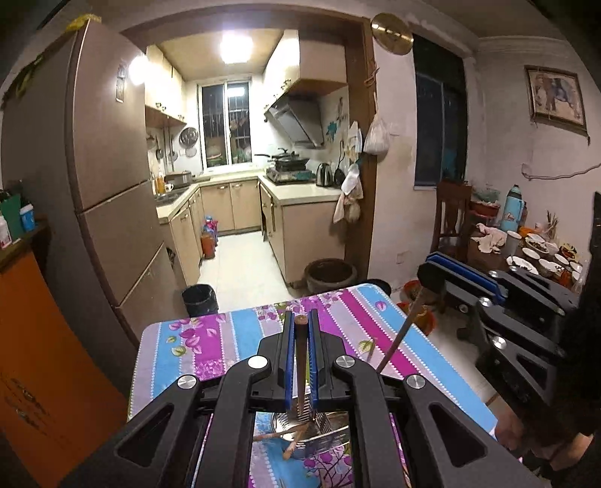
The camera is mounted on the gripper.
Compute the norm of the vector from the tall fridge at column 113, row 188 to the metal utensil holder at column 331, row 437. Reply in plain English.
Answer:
Going straight from the tall fridge at column 113, row 188 to the metal utensil holder at column 331, row 437 covers 36.7 in.
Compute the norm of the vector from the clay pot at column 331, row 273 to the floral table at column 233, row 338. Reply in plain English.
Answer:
Going straight from the clay pot at column 331, row 273 to the floral table at column 233, row 338 covers 50.6 in.
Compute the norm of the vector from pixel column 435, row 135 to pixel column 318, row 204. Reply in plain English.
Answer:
Going straight from pixel column 435, row 135 to pixel column 318, row 204 covers 44.4 in.
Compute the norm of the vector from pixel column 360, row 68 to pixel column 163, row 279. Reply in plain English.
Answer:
Going straight from pixel column 360, row 68 to pixel column 163, row 279 covers 67.2 in.
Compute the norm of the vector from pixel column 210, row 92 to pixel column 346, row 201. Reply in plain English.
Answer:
Going straight from pixel column 210, row 92 to pixel column 346, row 201 covers 107.0 in.
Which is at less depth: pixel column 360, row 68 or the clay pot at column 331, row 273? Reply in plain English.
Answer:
For pixel column 360, row 68 versus the clay pot at column 331, row 273, closer to the camera is pixel column 360, row 68.
